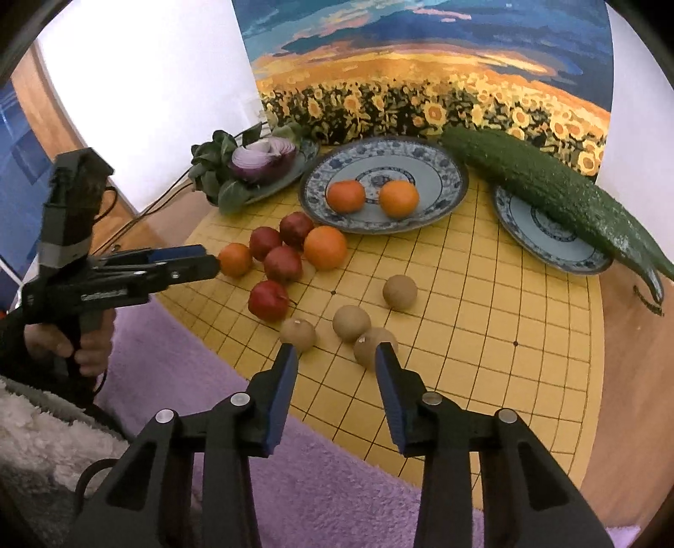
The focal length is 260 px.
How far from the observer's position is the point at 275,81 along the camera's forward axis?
11.74 inches

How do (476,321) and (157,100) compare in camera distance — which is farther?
(157,100)

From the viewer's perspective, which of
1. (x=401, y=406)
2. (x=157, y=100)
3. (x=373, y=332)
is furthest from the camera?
(x=157, y=100)

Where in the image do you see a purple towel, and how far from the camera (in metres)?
[337, 485], 0.117 metres

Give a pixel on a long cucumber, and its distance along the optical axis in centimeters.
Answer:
(548, 190), 15.3 centimeters

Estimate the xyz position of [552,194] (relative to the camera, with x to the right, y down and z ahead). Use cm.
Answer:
(17.9, -7.3, 15.2)

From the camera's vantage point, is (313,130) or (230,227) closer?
(230,227)

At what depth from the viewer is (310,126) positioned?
0.344 metres

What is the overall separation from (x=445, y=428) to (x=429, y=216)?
0.589ft

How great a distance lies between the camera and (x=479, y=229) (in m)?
0.203

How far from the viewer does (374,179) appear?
0.266 meters

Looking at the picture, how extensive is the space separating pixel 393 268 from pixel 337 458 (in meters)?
0.143

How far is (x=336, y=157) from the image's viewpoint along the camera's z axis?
0.967 ft

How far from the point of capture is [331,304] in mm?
197

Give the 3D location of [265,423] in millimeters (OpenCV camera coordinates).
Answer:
(-23, 45, 71)

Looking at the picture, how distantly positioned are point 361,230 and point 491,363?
14.2cm

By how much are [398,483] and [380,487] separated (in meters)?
0.010

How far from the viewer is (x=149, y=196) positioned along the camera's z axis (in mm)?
441

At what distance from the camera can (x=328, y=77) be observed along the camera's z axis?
0.266 metres

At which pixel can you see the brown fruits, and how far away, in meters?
(351, 323), 0.164 meters
